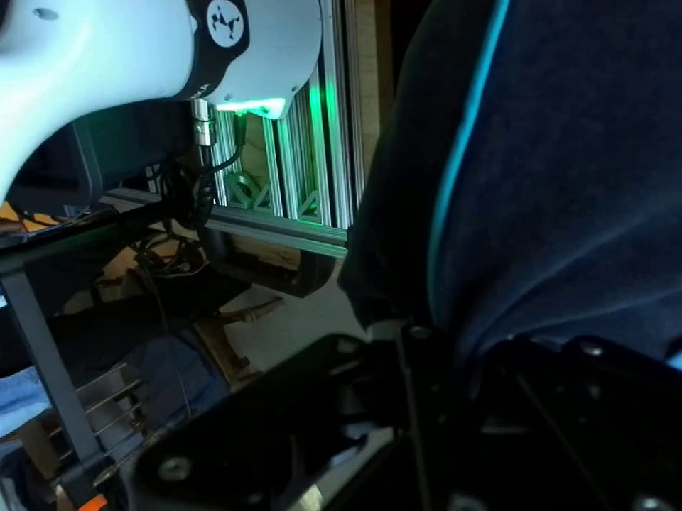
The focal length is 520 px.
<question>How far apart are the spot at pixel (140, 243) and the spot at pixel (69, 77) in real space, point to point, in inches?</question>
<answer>Approx. 23.1 inches</answer>
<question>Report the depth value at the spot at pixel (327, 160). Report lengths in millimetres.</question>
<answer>Approx. 559 millimetres</answer>
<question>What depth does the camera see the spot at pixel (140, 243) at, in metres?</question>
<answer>Approx. 0.917 metres</answer>
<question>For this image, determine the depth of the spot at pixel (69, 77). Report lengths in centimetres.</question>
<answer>Approx. 36.4 centimetres</answer>
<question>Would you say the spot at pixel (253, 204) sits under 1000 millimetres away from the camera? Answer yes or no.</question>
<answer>Yes</answer>
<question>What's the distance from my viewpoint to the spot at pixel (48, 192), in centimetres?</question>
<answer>Approx. 60.5 centimetres</answer>
